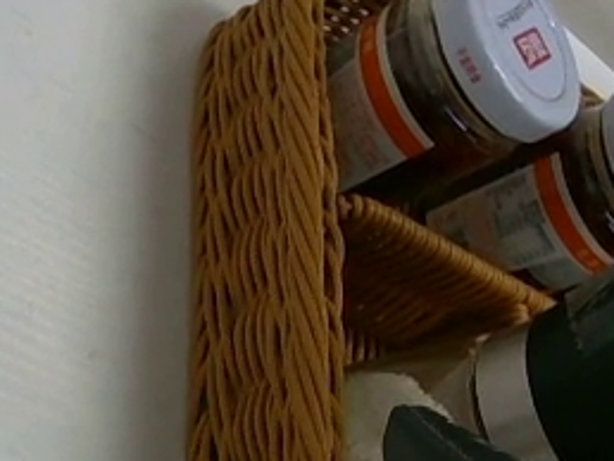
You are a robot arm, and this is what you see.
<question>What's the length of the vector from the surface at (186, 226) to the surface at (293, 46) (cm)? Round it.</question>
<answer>7 cm</answer>
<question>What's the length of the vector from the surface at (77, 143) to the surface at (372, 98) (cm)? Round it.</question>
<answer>9 cm</answer>
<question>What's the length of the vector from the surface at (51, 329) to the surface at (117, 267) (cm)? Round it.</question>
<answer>4 cm</answer>
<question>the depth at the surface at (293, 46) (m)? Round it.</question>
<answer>0.29 m</answer>
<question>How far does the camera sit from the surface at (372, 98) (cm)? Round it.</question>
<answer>30 cm</answer>
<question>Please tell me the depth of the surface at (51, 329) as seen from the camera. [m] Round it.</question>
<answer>0.26 m</answer>
